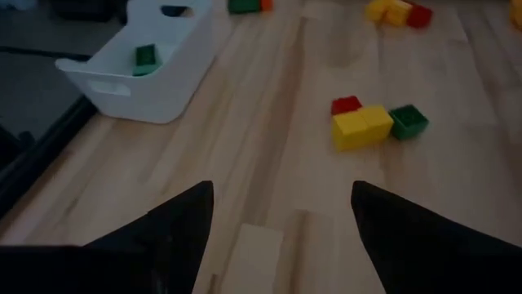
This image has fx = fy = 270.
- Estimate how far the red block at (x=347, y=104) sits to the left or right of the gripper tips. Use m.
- Best guess: 0.092 meters to the right.
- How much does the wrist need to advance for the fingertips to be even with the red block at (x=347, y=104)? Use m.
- Around 0.227 meters to go.
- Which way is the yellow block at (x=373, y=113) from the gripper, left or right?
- Looks like right.
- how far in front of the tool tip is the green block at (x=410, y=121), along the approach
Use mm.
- Something like 195 millimeters.
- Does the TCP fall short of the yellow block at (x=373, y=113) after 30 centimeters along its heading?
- No.
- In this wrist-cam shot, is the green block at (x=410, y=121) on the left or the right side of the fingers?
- Should be right.
